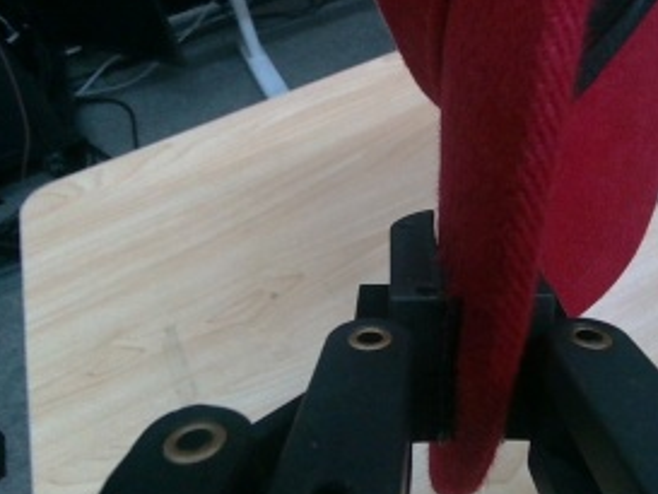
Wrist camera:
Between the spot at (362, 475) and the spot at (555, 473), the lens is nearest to the spot at (362, 475).
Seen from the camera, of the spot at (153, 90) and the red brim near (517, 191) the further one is the spot at (153, 90).
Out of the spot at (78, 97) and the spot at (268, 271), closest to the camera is the spot at (268, 271).
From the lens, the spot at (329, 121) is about 43 cm away.
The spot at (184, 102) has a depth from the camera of 163 cm.
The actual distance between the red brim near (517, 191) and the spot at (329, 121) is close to 37 cm.
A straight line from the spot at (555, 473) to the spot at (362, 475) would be 4 cm long.
